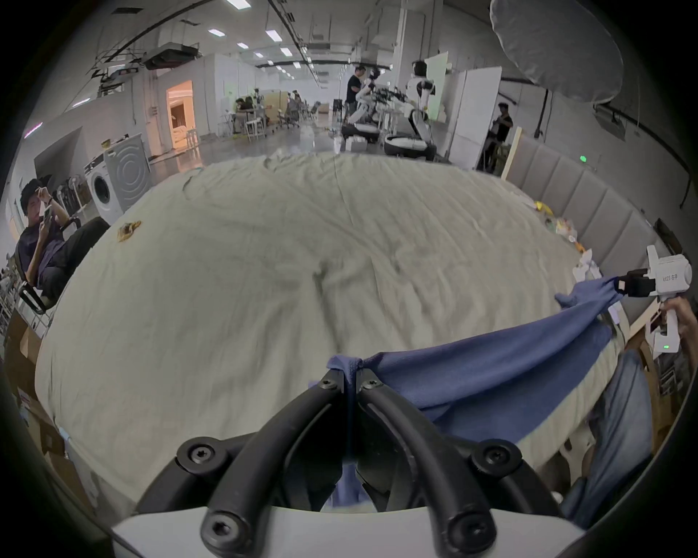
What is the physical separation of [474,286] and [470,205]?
0.394 metres

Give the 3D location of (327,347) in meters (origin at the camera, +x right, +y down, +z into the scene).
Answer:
(-0.025, 0.075, 0.222)

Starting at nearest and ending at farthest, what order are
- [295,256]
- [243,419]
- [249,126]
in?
[243,419]
[295,256]
[249,126]

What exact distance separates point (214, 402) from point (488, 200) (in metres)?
0.916

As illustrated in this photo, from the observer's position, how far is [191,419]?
142mm

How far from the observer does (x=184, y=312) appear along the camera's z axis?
22.9 centimetres

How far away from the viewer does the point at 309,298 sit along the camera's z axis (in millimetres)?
267

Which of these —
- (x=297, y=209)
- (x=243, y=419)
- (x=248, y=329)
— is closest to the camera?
(x=243, y=419)

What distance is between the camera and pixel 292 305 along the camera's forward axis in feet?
0.841

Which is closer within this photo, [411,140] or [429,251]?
[429,251]

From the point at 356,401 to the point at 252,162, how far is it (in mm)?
927

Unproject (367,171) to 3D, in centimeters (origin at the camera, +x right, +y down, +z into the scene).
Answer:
(6.4, -37.9, 65.7)

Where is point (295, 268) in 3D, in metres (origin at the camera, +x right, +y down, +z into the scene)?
(-0.080, -0.018, 0.303)

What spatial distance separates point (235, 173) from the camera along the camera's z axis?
2.007 feet

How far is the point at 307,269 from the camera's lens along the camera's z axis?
11.94 inches

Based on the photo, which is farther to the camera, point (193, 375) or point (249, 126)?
point (249, 126)

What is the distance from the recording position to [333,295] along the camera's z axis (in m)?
0.274

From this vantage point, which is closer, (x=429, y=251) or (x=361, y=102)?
(x=429, y=251)

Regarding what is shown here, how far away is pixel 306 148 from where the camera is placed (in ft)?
9.658

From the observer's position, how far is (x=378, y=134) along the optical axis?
316.0 centimetres

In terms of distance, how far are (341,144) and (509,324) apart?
3696 millimetres

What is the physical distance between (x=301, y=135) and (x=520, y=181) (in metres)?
4.491

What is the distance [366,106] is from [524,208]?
3.566 metres
